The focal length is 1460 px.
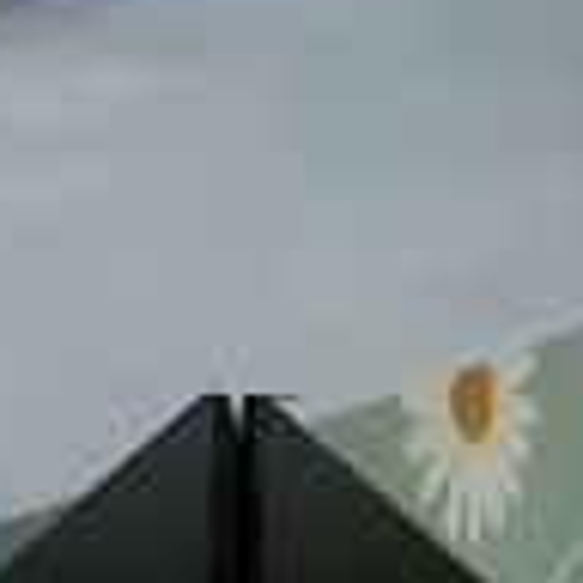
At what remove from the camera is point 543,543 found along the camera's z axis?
2.127ft

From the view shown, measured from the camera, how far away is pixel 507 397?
627 mm

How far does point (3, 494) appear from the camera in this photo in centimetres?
37.9

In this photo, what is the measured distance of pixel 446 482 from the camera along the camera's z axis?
0.58 metres

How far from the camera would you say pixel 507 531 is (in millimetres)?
618

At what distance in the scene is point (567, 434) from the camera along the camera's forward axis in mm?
673

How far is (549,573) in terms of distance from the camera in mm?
651

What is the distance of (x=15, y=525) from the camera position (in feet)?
1.27

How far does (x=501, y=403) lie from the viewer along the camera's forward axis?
2.045 feet
